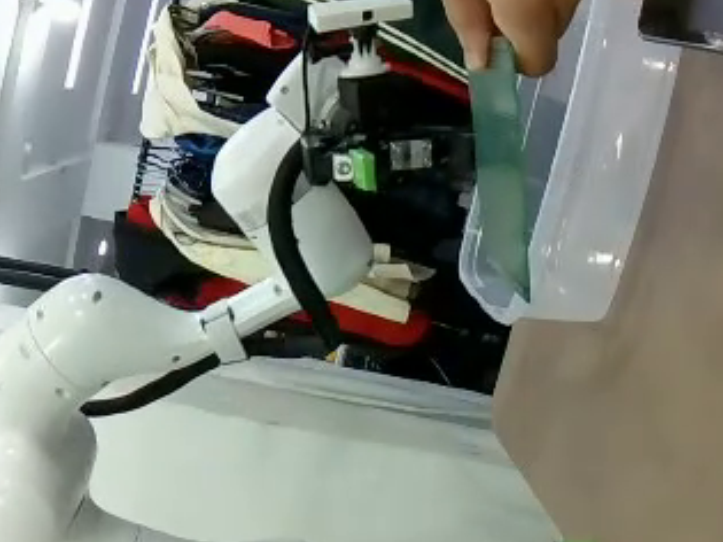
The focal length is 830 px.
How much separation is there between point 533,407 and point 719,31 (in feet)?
1.494

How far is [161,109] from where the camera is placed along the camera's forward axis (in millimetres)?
1941

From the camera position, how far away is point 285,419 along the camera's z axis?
1955mm

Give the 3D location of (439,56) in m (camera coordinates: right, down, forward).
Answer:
(0.172, -0.469, 1.763)

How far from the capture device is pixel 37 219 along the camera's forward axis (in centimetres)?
491.9

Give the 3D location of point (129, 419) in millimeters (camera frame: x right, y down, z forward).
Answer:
(-552, 350, 1897)

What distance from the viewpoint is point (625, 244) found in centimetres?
72.6

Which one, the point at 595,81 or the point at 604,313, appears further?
the point at 604,313

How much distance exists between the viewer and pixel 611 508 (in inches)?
25.89

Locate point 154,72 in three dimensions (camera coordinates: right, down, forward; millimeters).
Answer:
(-502, -494, 1957)

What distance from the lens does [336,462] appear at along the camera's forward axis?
1.956m

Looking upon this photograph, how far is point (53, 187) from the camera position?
203.44 inches

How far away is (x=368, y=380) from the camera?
93.25 inches

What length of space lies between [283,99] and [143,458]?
1.456 metres

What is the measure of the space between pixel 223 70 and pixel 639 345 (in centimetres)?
144.6

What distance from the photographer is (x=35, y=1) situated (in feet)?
13.275

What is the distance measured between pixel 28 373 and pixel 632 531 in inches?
21.86

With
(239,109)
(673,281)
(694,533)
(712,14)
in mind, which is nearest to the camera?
(694,533)

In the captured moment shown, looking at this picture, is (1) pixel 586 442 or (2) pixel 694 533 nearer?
(2) pixel 694 533

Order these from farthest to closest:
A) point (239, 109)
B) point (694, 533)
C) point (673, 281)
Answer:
point (239, 109), point (673, 281), point (694, 533)

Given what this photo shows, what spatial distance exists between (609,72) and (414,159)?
21.1 cm

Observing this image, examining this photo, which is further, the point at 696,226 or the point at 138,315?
the point at 138,315

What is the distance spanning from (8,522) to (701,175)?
69.9 cm
